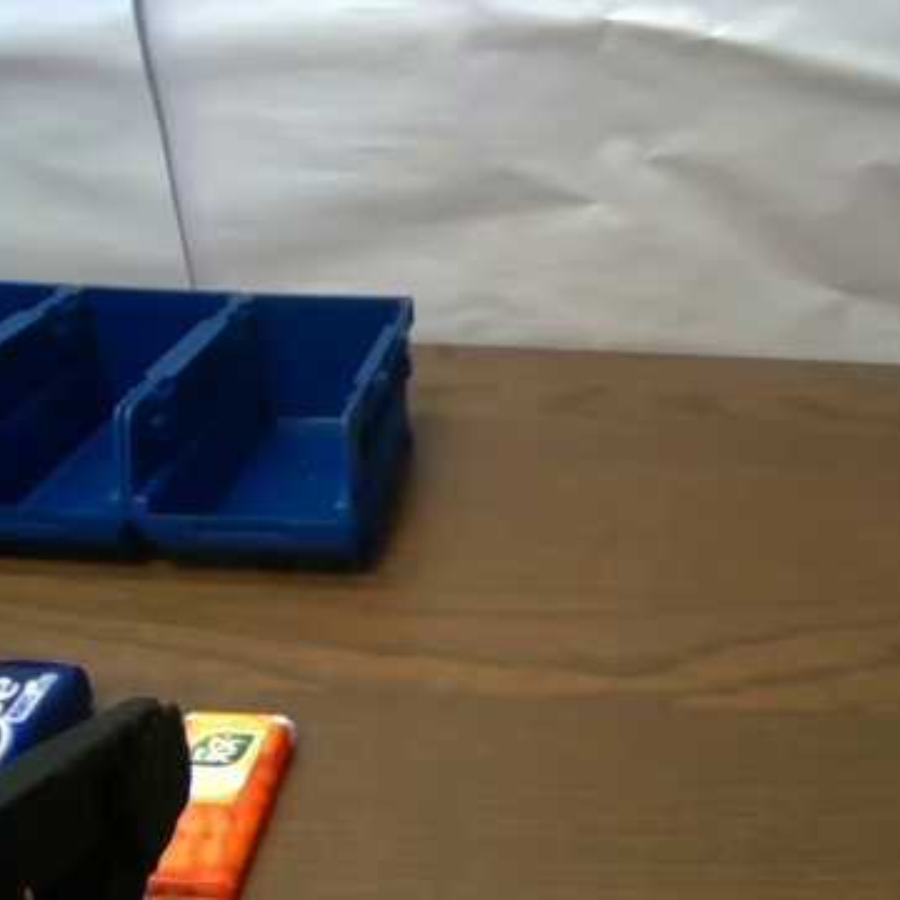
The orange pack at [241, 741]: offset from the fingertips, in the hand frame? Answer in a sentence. The orange pack at [241, 741] is 11.5 cm to the left, 14.1 cm down and 12.2 cm forward.
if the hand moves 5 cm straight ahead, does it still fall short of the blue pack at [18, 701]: yes
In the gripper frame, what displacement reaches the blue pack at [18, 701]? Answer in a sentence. Using the gripper's own axes, the move from the fingertips to the blue pack at [18, 701] is 19.0 cm to the left, 12.9 cm down and 12.6 cm forward.
